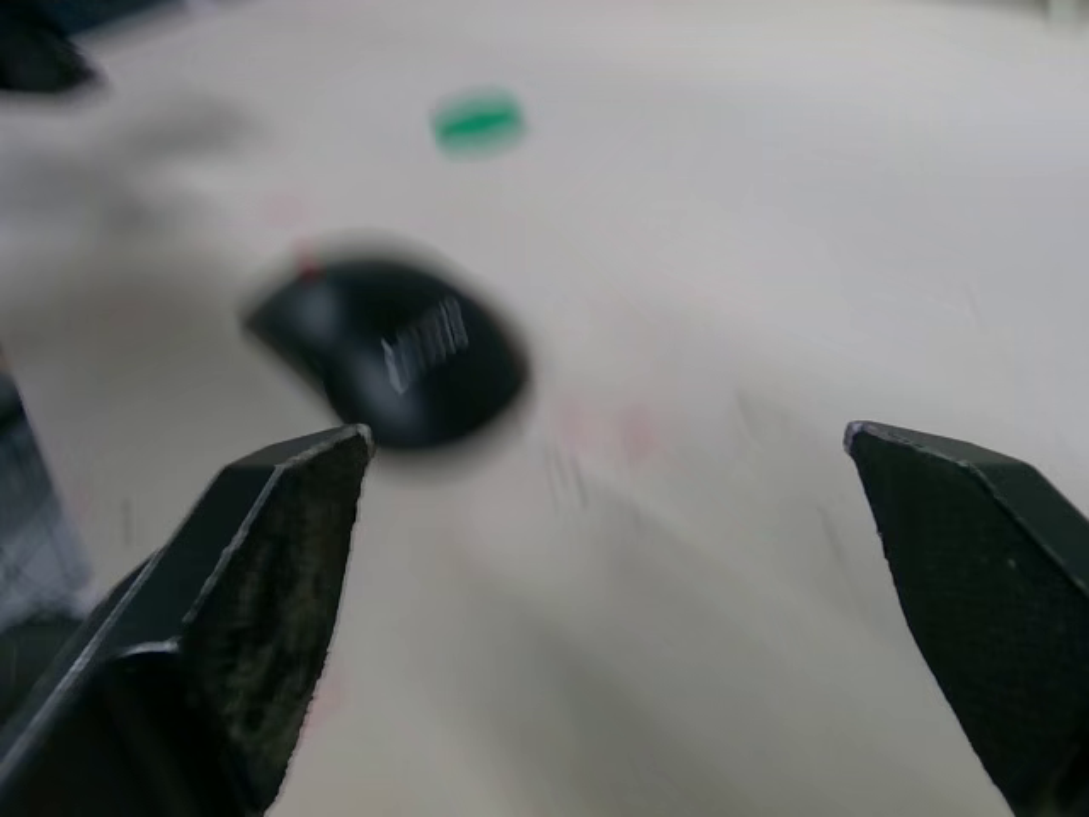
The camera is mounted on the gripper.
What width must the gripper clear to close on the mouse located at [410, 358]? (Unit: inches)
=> Close to 2.1 in.
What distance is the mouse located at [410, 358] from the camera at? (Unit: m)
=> Around 0.191 m.
